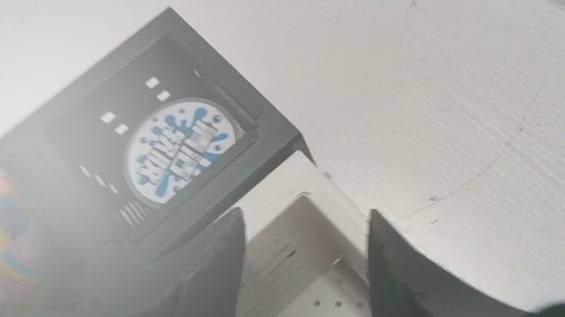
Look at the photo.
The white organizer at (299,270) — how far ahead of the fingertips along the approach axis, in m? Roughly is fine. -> 0.03 m
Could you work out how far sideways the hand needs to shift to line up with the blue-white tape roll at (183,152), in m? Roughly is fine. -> Left: 0.07 m
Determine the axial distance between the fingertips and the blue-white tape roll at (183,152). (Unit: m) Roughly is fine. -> 0.08 m
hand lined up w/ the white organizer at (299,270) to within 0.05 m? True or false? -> False
